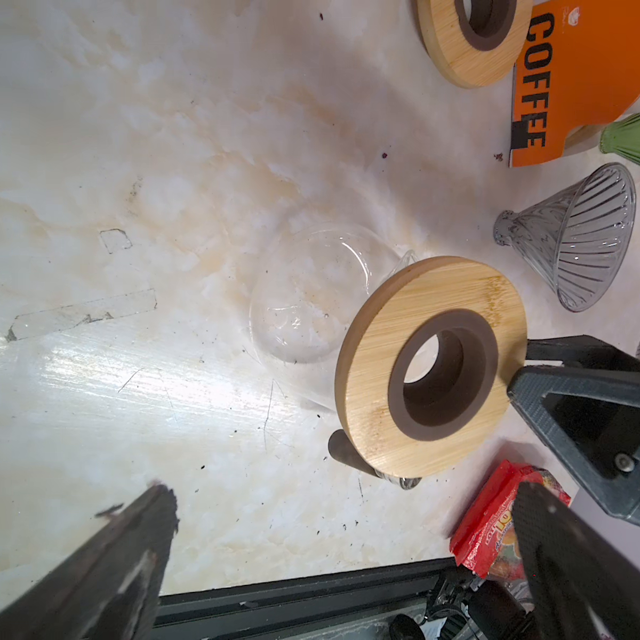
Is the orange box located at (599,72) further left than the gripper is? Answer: nope
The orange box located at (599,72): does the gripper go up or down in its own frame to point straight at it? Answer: up
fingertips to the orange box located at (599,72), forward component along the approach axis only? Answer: about 9.0in
